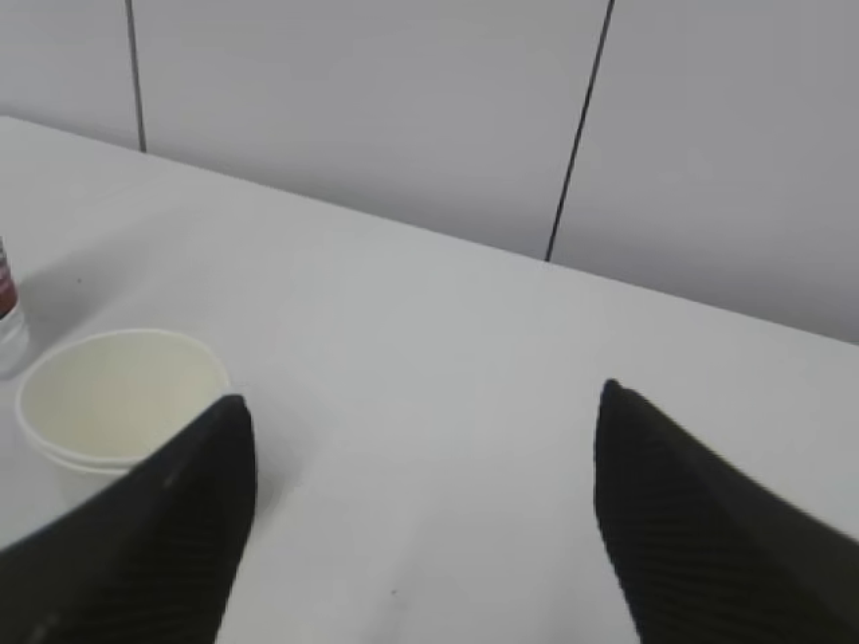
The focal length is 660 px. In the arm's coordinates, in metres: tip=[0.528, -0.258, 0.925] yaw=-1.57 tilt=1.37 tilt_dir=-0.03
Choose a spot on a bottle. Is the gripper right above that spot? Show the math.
Bottle: pixel (14, 325)
Going straight down, the gripper lands: below the picture
Offset right in the picture ≈ -0.192 m
Offset up in the picture ≈ 0.196 m
Picture right, in the arm's axes = (cos(yaw), sin(yaw)) = (cos(-1.57), sin(-1.57)) = (0.001, -1.000)
Picture up, in the arm's axes = (-sin(yaw), cos(yaw)) = (1.000, 0.001)
Move = offset right * picture right + offset up * picture up = -0.192 * (0.001, -1.000) + 0.196 * (1.000, 0.001) = (0.196, 0.192) m
New position = tip + move = (0.528, -0.258) + (0.196, 0.192) = (0.724, -0.066) m
Length of the move = sqrt(0.196^2 + 0.192^2) = 0.274 m
Lined up (within 0.02 m)? 0.274 >= 0.02, so no
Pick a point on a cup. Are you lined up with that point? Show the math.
Cup: pixel (102, 401)
Going straight down, the gripper lands: below the picture
Offset right in the picture ≈ -0.113 m
Offset up in the picture ≈ 0.113 m
Picture right, in the arm's axes = (cos(yaw), sin(yaw)) = (cos(-1.57), sin(-1.57)) = (0.001, -1.000)
Picture up, in the arm's axes = (-sin(yaw), cos(yaw)) = (1.000, 0.001)
Move = offset right * picture right + offset up * picture up = -0.113 * (0.001, -1.000) + 0.113 * (1.000, 0.001) = (0.113, 0.113) m
New position = tip + move = (0.528, -0.258) + (0.113, 0.113) = (0.641, -0.145) m
Length of the move = sqrt(0.113^2 + 0.113^2) = 0.160 m
Lined up (within 0.02 m)? 0.160 >= 0.02, so no
